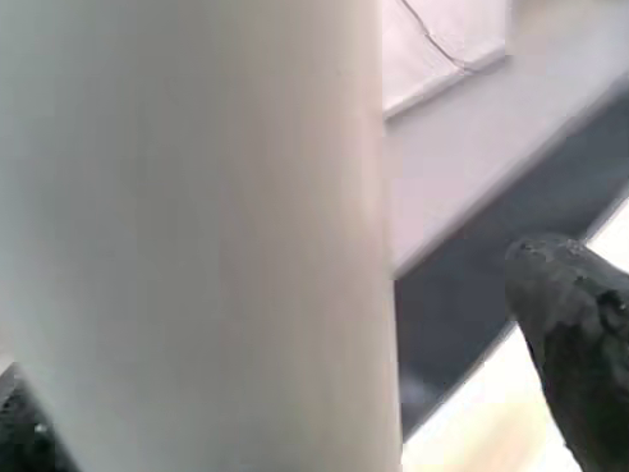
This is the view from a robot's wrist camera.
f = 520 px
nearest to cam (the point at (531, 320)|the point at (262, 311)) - the point at (262, 311)
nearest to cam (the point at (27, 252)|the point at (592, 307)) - the point at (27, 252)
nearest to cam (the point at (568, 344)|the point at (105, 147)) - the point at (105, 147)
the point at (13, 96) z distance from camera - 46 mm
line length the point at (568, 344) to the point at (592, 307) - 6 mm
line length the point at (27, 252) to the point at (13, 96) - 15 mm
